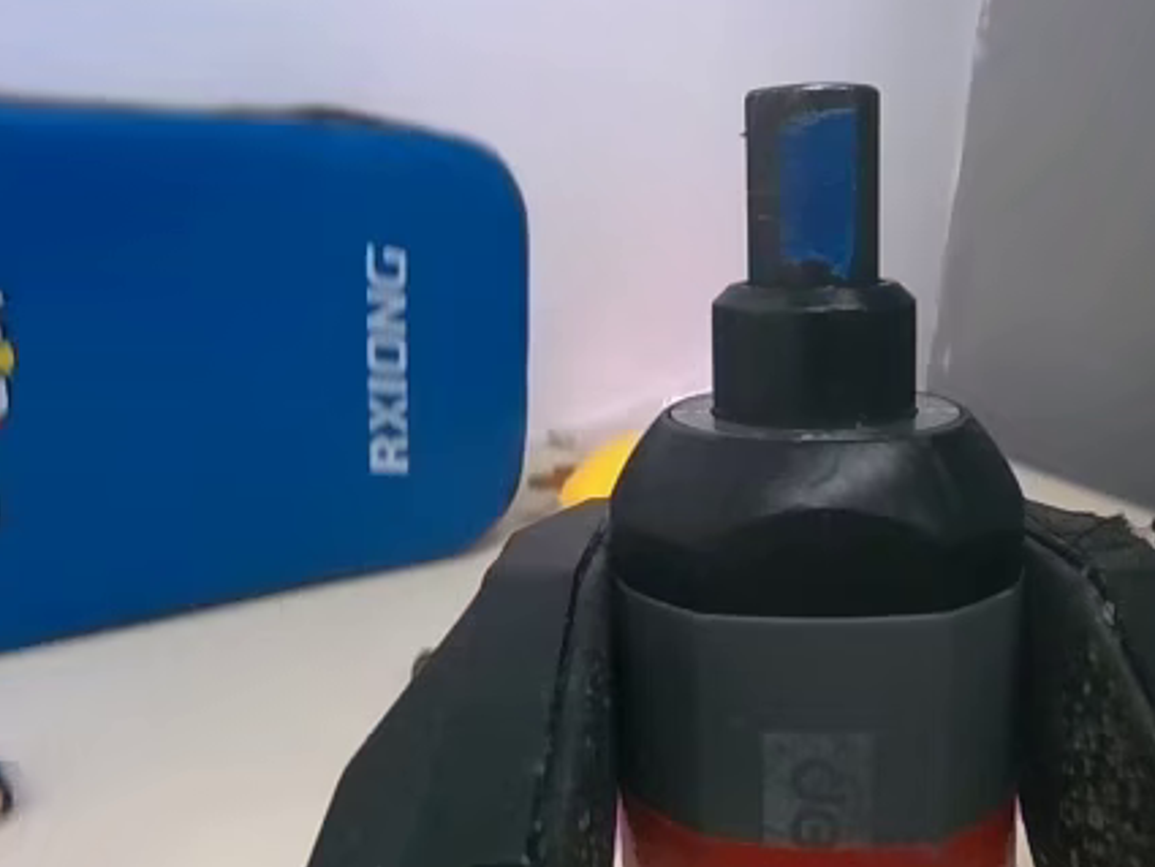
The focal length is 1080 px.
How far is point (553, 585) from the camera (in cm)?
7.7
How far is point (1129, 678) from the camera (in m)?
0.07
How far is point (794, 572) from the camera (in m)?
0.07
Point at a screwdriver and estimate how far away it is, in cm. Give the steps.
Location: (816, 675)
Opposite edges: (615, 582), (1023, 582)
Size in the image = 1023 - 615 = 408 px
Actual size ≈ 3.0 cm
Distance from the camera = focal length · actual size / size in the image = 1080 · 3.0 / 408 = 7.9 cm
